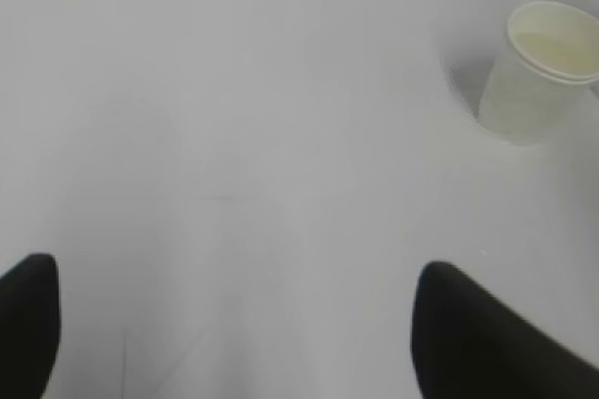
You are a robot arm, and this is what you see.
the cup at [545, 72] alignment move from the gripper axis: Right by 7.7 inches, then down by 1.1 inches.
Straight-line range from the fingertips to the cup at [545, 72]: 13.0 inches.
